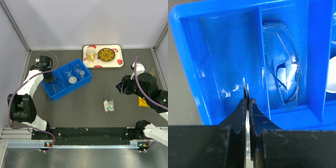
[request] Given the blue-rimmed goggles @ [287, 71] and the point at [233, 137], return the one closer to the camera.
[reply] The point at [233, 137].
[request] Given the point at [292, 18] and the point at [262, 109], return the one closer to the camera.
[reply] The point at [292, 18].
[request] Given the point at [252, 49] and the point at [329, 42], return the one closer to the camera.
[reply] The point at [329, 42].
[request] Given the point at [279, 100] and the point at [232, 17], return the one closer to the camera.
[reply] The point at [232, 17].
[request] Estimate the real-world distance between the blue-rimmed goggles @ [287, 71] and the point at [252, 49].
[reply] Approximately 0.074 metres.
